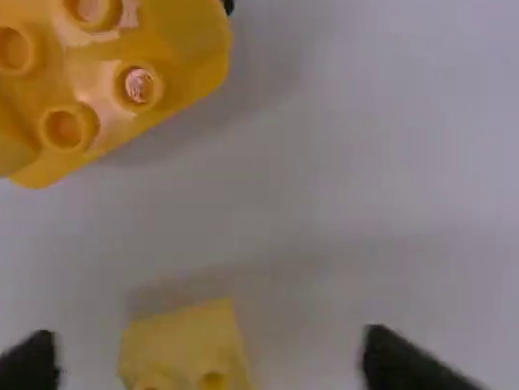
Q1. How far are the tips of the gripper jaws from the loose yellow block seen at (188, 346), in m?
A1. 0.006 m away.

